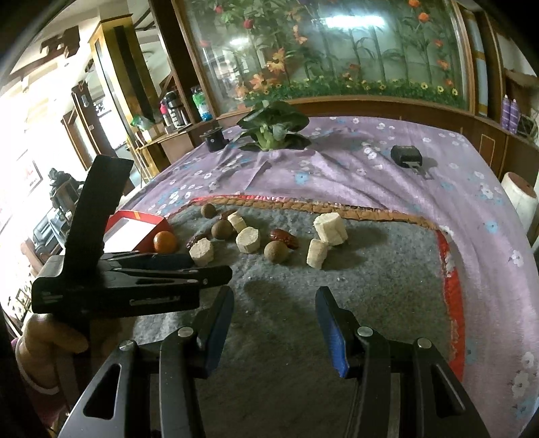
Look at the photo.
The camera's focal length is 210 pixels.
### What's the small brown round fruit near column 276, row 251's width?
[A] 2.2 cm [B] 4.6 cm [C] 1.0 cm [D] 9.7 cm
[A]

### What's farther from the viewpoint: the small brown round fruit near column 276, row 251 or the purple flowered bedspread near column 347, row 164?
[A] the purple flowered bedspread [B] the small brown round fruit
[A]

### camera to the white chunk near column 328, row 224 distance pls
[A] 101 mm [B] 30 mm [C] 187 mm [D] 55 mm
[C]

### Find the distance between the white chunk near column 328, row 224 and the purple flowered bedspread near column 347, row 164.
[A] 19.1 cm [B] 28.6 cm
[A]

